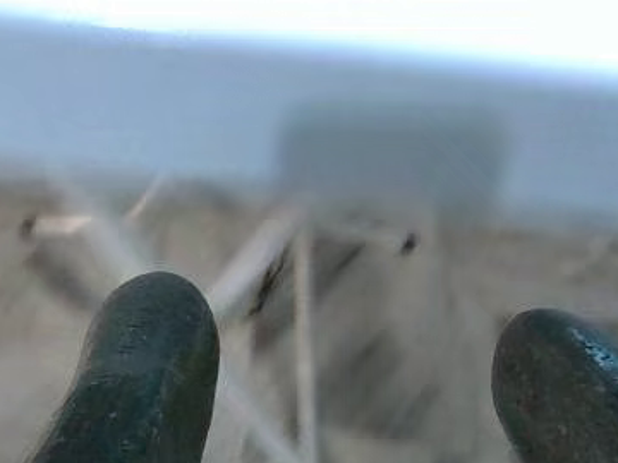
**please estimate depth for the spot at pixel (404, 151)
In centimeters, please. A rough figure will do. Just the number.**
17

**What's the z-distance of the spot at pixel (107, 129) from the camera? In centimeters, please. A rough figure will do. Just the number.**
16

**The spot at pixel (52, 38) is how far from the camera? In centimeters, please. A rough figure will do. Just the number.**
14

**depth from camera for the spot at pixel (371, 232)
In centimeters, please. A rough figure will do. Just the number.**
117

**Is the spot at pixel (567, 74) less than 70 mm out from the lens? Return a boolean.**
False

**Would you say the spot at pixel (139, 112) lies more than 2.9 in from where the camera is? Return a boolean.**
True

